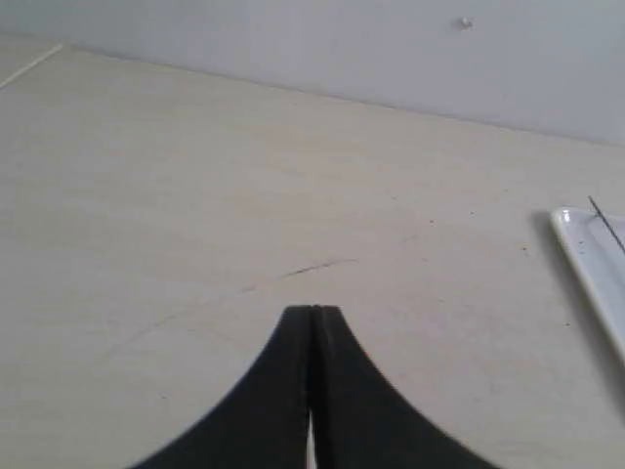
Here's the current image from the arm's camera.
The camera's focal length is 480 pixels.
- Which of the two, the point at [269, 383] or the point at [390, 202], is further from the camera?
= point at [390, 202]
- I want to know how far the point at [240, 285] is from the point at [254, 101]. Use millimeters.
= 319
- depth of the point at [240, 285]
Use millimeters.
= 348
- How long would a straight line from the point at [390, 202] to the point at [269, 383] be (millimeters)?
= 390
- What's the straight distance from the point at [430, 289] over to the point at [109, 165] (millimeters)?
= 305
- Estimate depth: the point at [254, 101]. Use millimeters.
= 602
